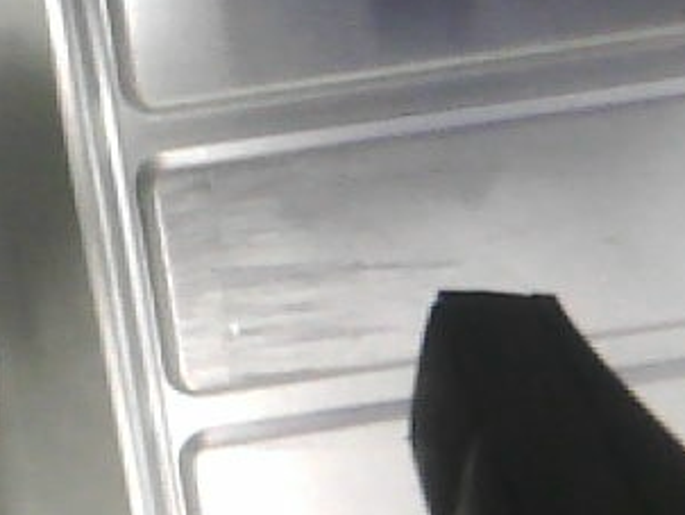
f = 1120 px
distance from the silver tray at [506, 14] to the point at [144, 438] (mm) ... 87
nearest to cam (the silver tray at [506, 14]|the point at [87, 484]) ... silver tray at [506, 14]
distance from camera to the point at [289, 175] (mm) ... 167
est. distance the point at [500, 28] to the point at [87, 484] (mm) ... 99
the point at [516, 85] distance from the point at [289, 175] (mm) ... 35
